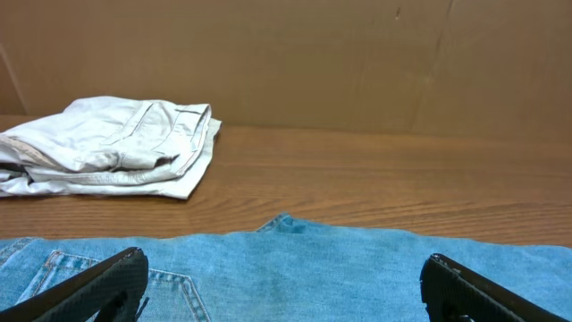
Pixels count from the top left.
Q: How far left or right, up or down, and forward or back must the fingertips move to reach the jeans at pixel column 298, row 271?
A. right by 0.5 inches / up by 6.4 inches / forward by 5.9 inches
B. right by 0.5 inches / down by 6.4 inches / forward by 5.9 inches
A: B.
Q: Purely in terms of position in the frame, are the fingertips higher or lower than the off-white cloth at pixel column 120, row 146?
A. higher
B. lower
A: B.
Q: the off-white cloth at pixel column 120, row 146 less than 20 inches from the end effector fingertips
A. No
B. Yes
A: B.
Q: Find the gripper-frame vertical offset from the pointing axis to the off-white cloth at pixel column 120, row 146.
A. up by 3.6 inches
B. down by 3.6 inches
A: B.
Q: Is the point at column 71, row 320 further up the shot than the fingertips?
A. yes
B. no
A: B.
